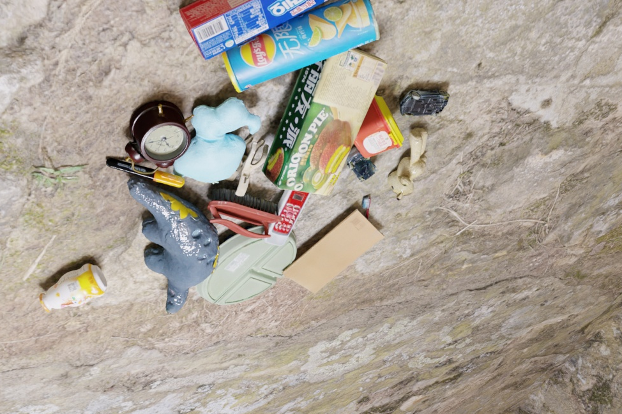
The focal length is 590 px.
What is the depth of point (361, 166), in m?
1.102
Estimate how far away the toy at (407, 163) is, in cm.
116.4
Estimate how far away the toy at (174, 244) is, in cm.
103.9
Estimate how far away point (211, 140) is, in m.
0.898
